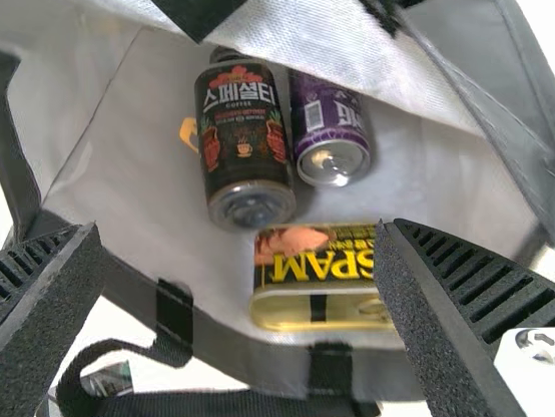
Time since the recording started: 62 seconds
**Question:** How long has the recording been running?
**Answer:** 62 seconds

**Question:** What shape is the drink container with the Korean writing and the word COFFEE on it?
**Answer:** It is a cylinder.

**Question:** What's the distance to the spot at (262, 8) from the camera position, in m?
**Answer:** 0.133 m

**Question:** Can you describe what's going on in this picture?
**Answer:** The camera looks down into a pale-lined bag with dark edging and black straps. Inside are two drink containers and a tin of SPAM, and a gripper's dark, ridged fingers reach in from the left and right.

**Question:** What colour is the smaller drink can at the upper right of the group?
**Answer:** It is purple with a silver end.

